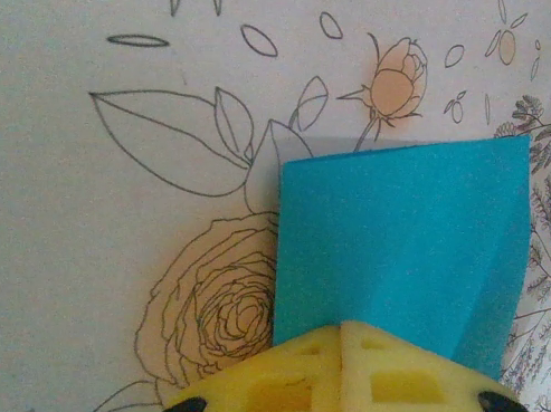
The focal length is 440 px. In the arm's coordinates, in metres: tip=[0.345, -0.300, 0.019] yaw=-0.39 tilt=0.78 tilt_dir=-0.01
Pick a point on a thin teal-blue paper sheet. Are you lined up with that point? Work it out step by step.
Thin teal-blue paper sheet: at (396, 241)
Spot straight below the gripper: (335, 341)
Error right in the picture ≈ 0.017 m
Error up in the picture ≈ 0.020 m
Picture right, in the arm's axes = (cos(yaw), sin(yaw)) = (cos(-0.39), sin(-0.39)) = (0.925, -0.380)
Picture up, in the arm's axes = (-sin(yaw), cos(yaw)) = (0.380, 0.925)
Move = error right * picture right + error up * picture up = 0.017 * (0.925, -0.380) + 0.020 * (0.380, 0.925) = (0.023, 0.012) m
Goal = tip + move = (0.345, -0.300) + (0.023, 0.012) = (0.368, -0.288) m
Distance to move = sqrt(0.023^2 + 0.012^2) = 0.026 m
Lined up (within 0.02 m)? 0.026 >= 0.02, so no
